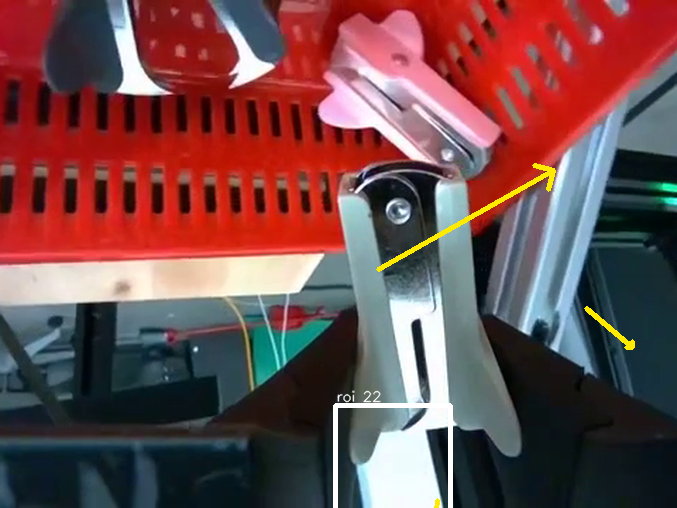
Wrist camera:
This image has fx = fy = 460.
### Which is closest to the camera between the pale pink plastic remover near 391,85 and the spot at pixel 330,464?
The spot at pixel 330,464

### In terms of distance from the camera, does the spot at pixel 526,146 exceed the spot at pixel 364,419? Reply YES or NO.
YES

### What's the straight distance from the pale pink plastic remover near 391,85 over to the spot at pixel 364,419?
About 0.090 m

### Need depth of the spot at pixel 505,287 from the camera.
About 0.135 m

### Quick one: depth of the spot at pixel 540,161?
About 0.115 m

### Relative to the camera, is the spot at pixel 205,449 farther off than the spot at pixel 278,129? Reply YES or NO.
NO

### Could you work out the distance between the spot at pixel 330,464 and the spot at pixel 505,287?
About 0.091 m

